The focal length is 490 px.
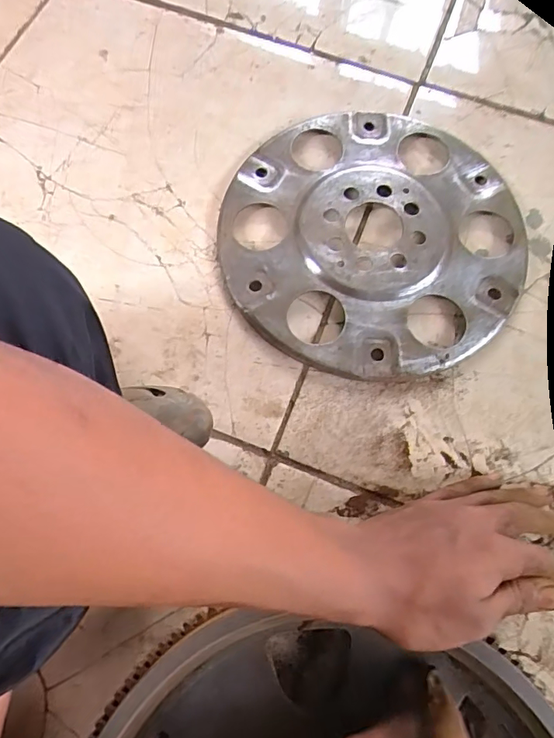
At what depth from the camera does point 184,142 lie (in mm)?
472

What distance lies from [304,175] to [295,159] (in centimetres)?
2.4

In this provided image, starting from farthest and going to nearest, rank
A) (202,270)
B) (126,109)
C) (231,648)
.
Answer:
(126,109), (202,270), (231,648)

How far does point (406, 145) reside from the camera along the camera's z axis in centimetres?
45.1

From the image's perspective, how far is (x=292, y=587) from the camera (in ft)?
0.746

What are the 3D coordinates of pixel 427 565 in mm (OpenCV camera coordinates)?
(83, 108, 270)

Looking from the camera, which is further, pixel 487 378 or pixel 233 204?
pixel 233 204

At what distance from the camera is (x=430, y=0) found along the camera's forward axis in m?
0.618

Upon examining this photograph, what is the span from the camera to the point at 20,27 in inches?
20.55

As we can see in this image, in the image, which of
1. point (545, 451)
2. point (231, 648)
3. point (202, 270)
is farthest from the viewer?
point (202, 270)

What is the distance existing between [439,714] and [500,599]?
7.1 cm

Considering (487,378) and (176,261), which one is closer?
(487,378)

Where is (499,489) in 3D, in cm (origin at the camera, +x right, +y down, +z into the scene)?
(15.8, 8.6, 35.0)

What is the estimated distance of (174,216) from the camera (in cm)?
44.5

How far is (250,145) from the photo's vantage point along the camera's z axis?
0.459m

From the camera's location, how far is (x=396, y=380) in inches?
15.35

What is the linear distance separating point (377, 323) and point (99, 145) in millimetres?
317

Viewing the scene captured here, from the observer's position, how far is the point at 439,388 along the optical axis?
1.280 ft

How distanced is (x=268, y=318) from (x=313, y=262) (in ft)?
0.204

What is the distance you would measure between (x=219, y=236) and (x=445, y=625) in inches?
13.34

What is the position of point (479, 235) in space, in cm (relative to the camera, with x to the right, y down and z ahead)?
(17.5, -11.6, 42.6)

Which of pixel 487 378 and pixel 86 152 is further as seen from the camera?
pixel 86 152

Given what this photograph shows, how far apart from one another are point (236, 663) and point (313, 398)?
0.624ft
